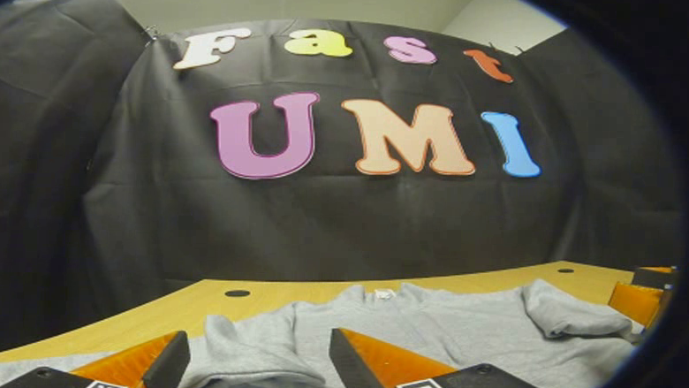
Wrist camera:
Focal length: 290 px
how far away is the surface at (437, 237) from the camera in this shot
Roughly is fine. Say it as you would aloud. seventy-five centimetres
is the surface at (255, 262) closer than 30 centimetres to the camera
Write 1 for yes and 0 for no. 0
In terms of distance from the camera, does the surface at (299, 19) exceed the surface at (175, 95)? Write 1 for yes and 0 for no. 1
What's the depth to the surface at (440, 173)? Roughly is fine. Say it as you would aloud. seventy-nine centimetres
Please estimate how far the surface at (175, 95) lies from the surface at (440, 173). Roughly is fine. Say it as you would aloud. eighty-eight centimetres
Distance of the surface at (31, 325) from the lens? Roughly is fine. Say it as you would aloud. twenty-seven centimetres
